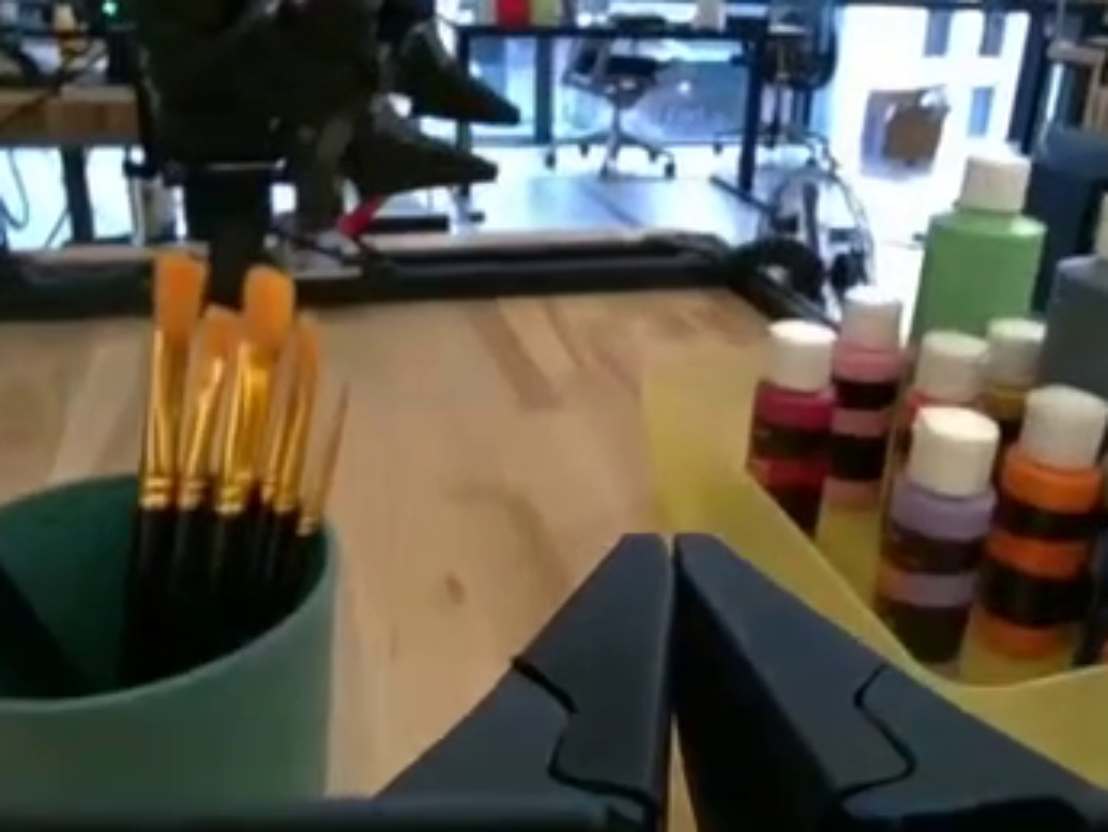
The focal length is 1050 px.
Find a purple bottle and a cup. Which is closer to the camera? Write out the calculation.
Purple bottle: pixel (942, 499), depth ≈ 37.7 cm
Cup: pixel (200, 740), depth ≈ 18.5 cm
Compare the depths: 18.5 < 37.7
Answer: cup
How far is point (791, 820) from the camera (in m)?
0.064
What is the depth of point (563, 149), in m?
5.141
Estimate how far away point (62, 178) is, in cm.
227.8
